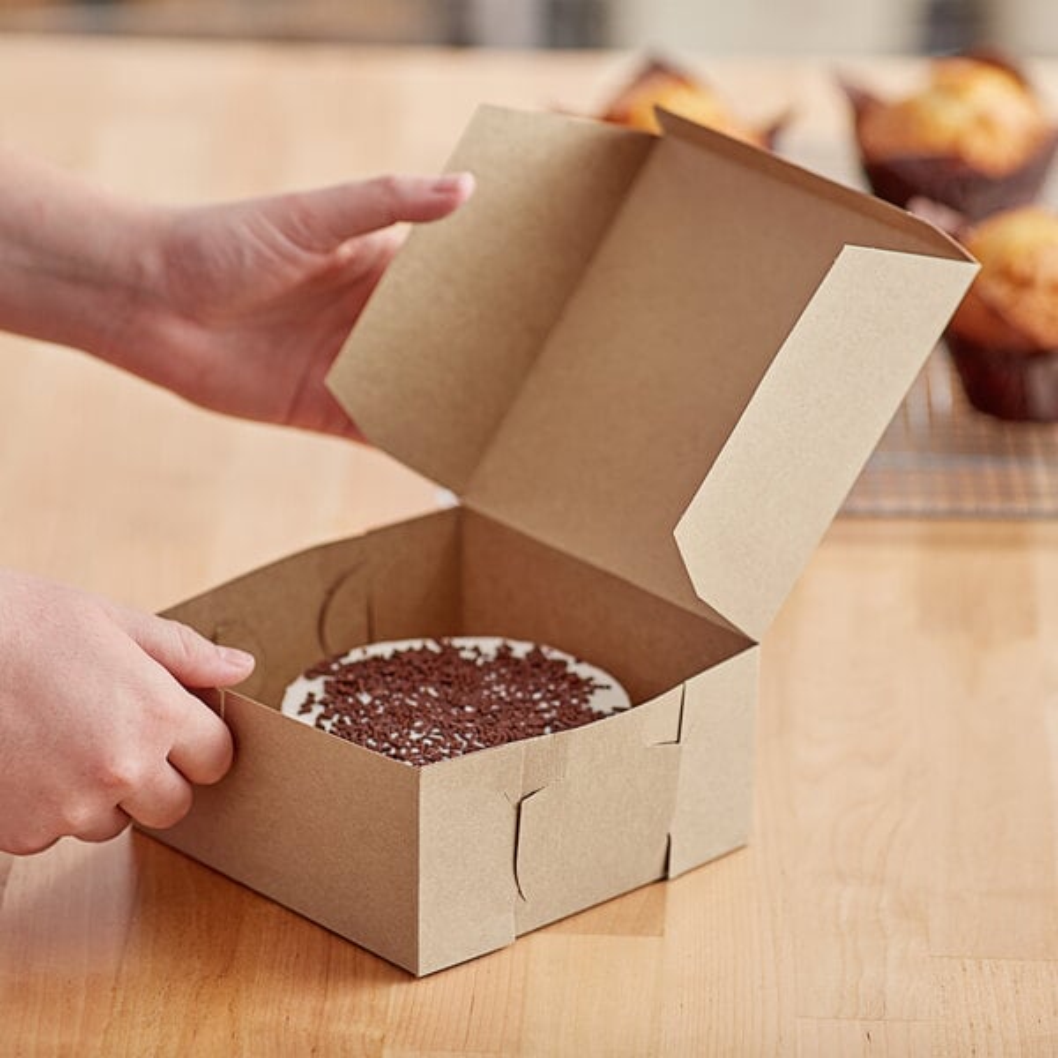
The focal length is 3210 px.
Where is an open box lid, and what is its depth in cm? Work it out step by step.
Location: (651, 351)
Endpoints: (355, 330), (916, 367)
Size in the image = sqrt((916 - 355)^2 + (367 - 330)^2) = 562 px
Real size ≈ 20.8 cm
Depth = focal length * real size / size in the image = 3210 * 20.8 / 562 = 118.8 cm
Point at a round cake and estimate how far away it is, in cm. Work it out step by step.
Location: (450, 693)
Endpoints: (284, 700), (623, 690)
Size in the image = sqrt((623 - 284)^2 + (700 - 690)^2) = 339 px
Real size ≈ 12.0 cm
Depth = focal length * real size / size in the image = 3210 * 12.0 / 339 = 113.6 cm
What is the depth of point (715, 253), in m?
1.187
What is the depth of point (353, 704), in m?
1.126
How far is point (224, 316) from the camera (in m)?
1.304
